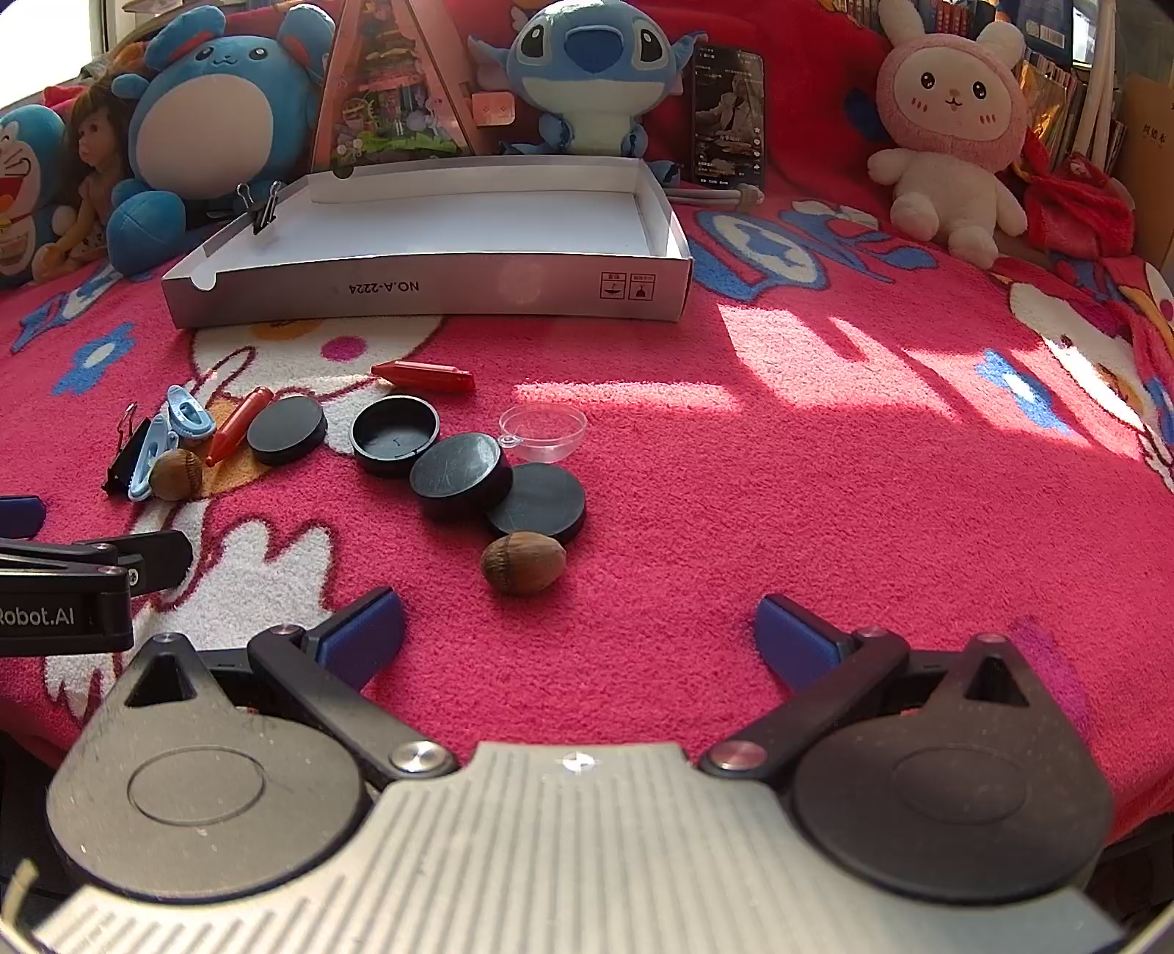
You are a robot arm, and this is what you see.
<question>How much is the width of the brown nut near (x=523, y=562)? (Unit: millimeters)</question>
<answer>Around 24 millimetres across.</answer>
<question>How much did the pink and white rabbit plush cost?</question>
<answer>I can't tell the price of the rabbit plush from a photo.</answer>
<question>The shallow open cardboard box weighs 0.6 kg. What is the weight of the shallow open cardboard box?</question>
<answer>The shallow open cardboard box weighs 0.6 kg.</answer>
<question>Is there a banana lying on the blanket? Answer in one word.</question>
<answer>No</answer>
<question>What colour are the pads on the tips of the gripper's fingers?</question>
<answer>Dark blue</answer>
